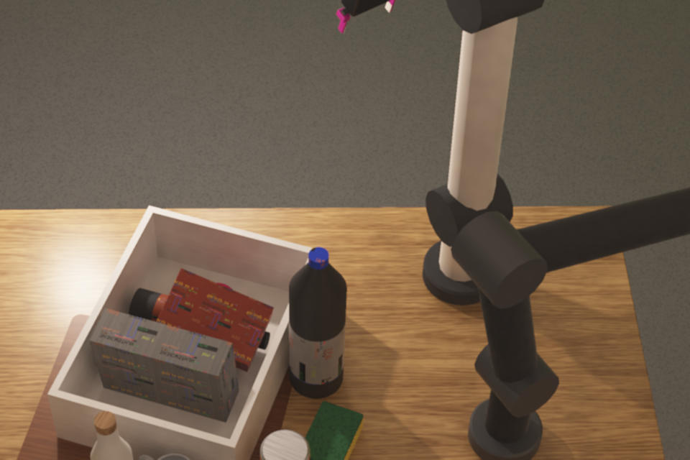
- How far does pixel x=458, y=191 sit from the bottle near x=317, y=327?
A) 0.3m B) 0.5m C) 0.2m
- A)
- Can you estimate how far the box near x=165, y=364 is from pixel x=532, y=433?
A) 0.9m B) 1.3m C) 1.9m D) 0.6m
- D)
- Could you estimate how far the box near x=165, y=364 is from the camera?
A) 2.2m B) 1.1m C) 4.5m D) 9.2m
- A)
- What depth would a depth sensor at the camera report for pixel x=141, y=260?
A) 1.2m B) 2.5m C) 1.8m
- B)
